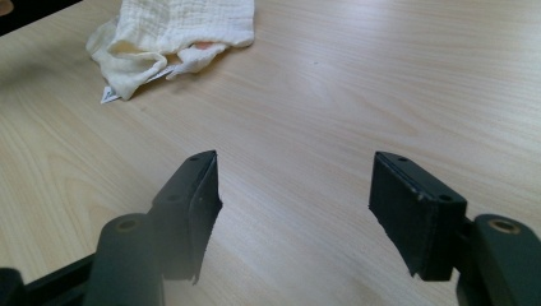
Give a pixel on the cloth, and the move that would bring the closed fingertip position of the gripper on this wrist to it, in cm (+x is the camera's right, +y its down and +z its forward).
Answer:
(179, 29), offset (-11.6, -15.2, 21.4)

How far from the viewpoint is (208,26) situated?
0.32 meters

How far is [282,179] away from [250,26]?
217 mm

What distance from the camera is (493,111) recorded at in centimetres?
18.2

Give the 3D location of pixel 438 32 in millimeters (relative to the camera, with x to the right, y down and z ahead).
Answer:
(155, -111, 253)

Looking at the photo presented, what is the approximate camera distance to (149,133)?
0.22 meters

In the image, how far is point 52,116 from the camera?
263mm

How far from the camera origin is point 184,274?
71 millimetres

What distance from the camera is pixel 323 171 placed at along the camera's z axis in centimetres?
17.3

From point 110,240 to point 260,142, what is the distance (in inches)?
5.61

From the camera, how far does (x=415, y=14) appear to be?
0.28 metres

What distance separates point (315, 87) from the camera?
229mm

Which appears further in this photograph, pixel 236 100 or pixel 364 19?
pixel 364 19

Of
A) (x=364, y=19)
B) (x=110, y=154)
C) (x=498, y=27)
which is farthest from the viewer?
(x=364, y=19)

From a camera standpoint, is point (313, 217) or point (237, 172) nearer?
point (313, 217)

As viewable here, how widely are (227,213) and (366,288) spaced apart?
8.3 cm

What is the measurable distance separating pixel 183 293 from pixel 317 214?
80mm

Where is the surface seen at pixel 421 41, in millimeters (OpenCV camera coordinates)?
(137, -100, 248)
